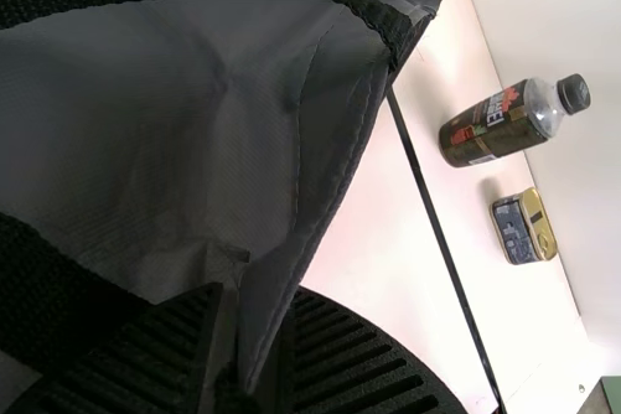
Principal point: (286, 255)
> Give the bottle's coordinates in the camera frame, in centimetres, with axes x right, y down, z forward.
(26.3, -15.4, 53.5)
